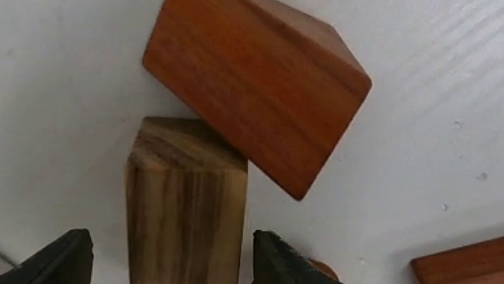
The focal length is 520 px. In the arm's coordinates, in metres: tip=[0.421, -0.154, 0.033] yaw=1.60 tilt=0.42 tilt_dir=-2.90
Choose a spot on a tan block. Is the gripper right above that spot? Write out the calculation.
Tan block: at (185, 230)
Where the gripper would land: (168, 240)
Gap right in the picture ≈ 0.006 m
Gap up in the picture ≈ 0.013 m
Picture right, in the arm's axes = (cos(yaw), sin(yaw)) = (cos(1.60), sin(1.60)) = (-0.029, 1.000)
Picture up, in the arm's axes = (-sin(yaw), cos(yaw)) = (-1.000, -0.029)
Move = gap right × picture right + gap up × picture up = 0.006 × (-0.029, 1.000) + 0.013 × (-1.000, -0.029) = (-0.013, 0.006) m
Target = tip + move = (0.421, -0.154) + (-0.013, 0.006) = (0.408, -0.148) m
Distance to move = √((-0.013)² + 0.006²) = 0.014 m
Lined up (within 0.02 m)? 0.014 < 0.02, so yes
